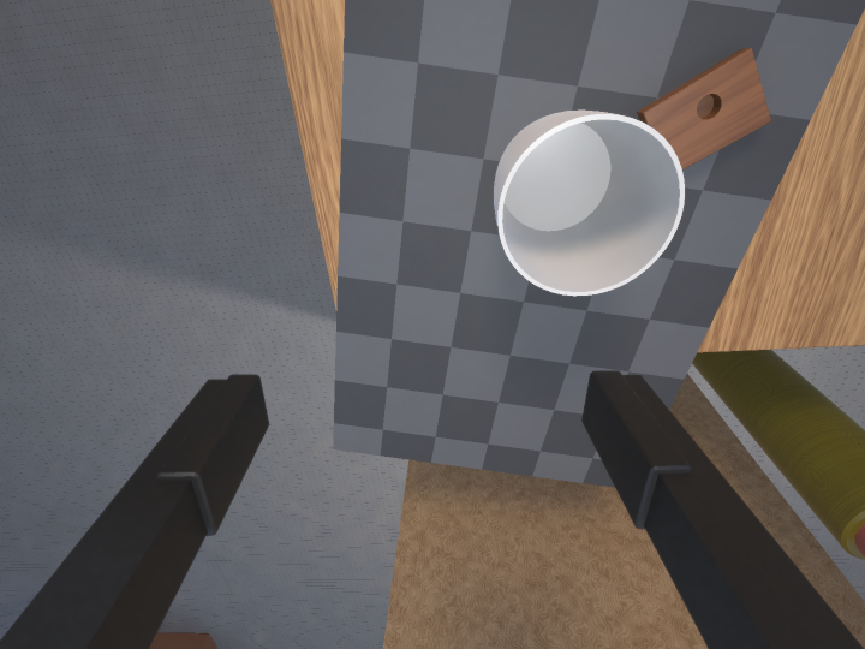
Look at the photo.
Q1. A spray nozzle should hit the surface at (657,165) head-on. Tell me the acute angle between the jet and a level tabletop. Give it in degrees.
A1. 1°

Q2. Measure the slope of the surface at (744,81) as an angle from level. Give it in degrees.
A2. 0°

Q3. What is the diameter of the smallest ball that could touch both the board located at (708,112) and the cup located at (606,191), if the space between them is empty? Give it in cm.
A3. 2.1 centimetres

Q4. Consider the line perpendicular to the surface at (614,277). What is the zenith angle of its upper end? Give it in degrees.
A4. 89°

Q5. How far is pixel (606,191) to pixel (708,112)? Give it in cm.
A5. 7.1 centimetres

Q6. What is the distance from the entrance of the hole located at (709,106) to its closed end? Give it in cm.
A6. 0.9 centimetres

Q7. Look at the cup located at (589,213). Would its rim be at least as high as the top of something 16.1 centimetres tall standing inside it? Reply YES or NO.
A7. NO

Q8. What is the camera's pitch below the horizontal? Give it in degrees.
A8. 61°

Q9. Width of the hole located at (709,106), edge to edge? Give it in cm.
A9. 1.4 centimetres

